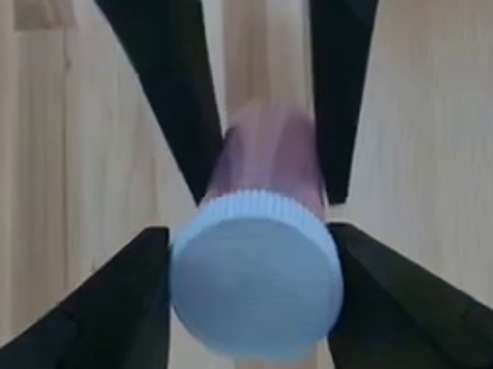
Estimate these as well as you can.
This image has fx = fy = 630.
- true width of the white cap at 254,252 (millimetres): 25
